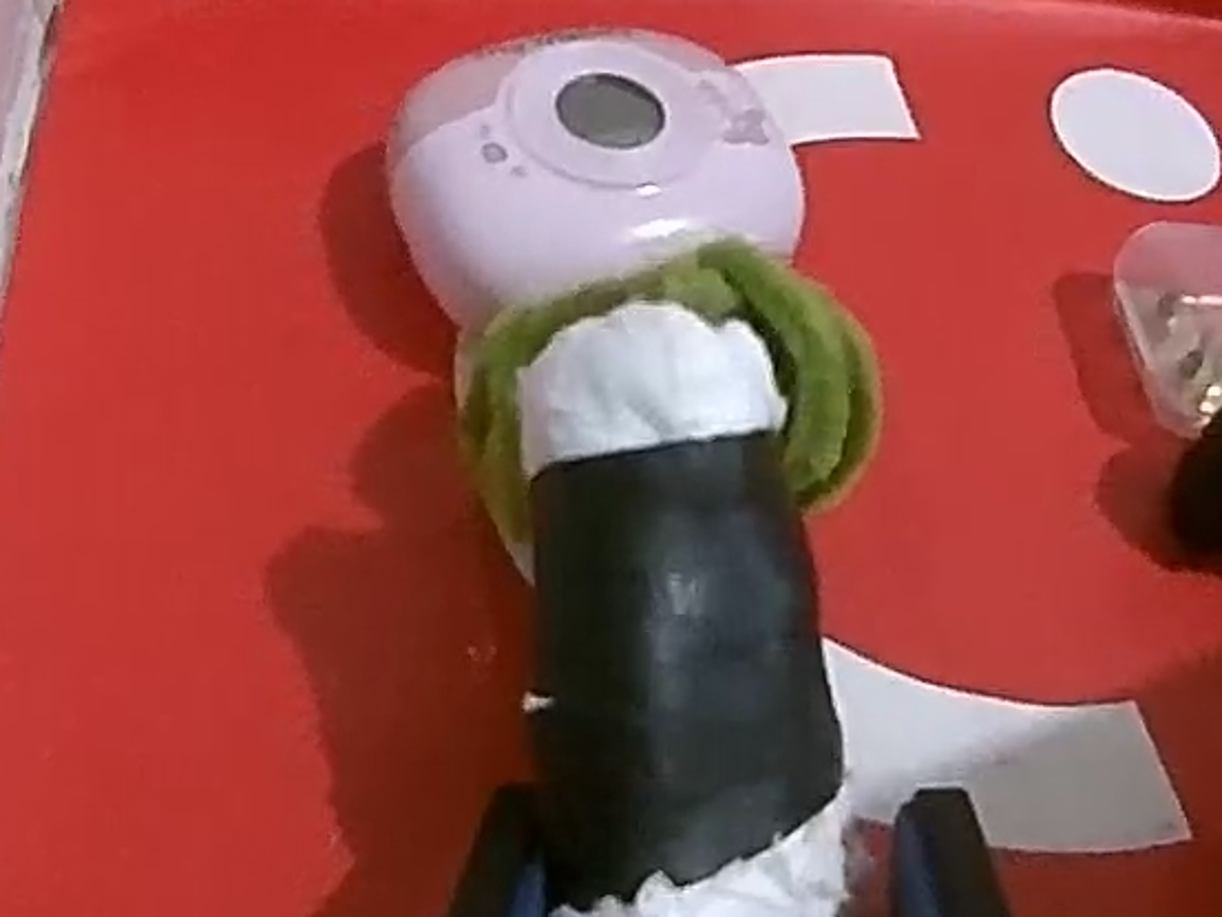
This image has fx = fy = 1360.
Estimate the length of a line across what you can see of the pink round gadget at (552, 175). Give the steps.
True size ≈ 5.0 cm
Edge pixels: (393, 217), (774, 117)
Size in pixels = √((774 − 393)² + (217 − 117)²) = 394 px
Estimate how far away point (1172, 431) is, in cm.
18.3
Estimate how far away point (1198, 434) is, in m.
0.168
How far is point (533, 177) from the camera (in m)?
0.155
